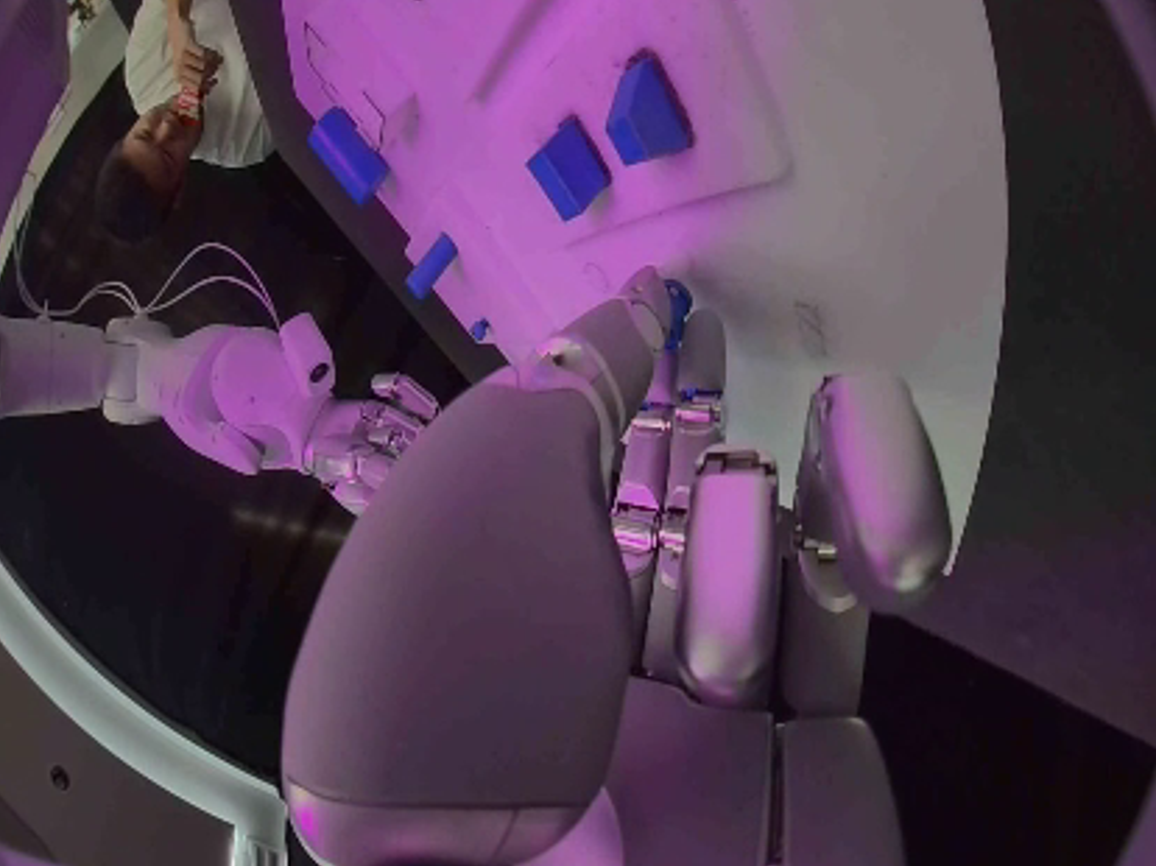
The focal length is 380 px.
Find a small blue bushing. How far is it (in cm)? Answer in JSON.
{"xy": [571, 171], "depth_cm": 10.5}
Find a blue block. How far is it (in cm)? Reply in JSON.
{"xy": [646, 121], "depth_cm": 7.6}
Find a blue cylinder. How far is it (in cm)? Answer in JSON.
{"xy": [423, 280], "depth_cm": 21.8}
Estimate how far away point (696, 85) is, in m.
0.073
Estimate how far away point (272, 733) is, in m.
1.016
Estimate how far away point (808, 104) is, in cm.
6.3
